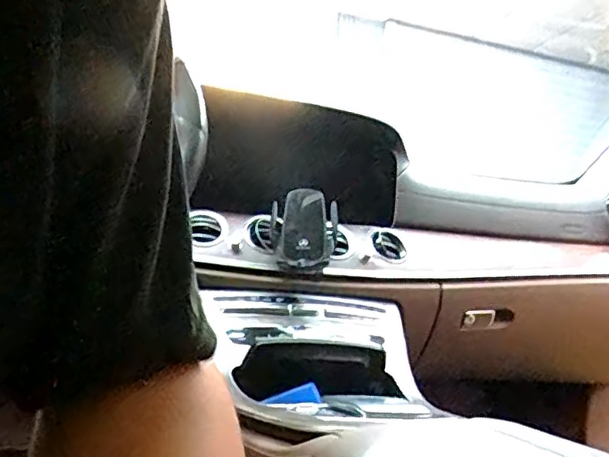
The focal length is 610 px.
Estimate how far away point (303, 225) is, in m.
0.82
